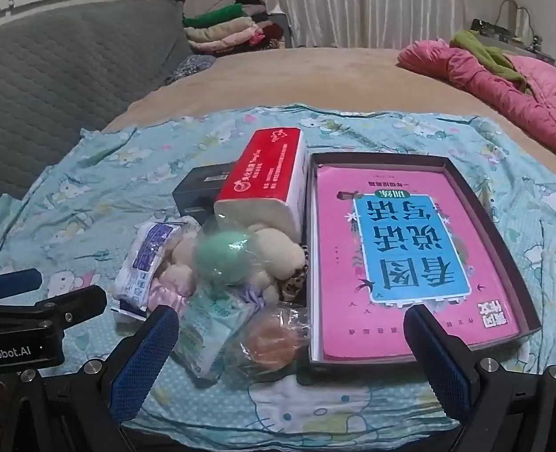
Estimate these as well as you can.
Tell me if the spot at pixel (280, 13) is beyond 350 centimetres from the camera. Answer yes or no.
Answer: no
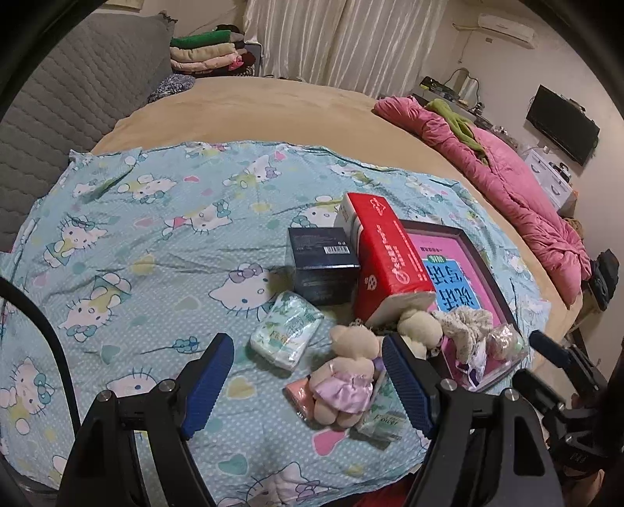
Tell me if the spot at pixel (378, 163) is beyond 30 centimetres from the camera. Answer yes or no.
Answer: yes
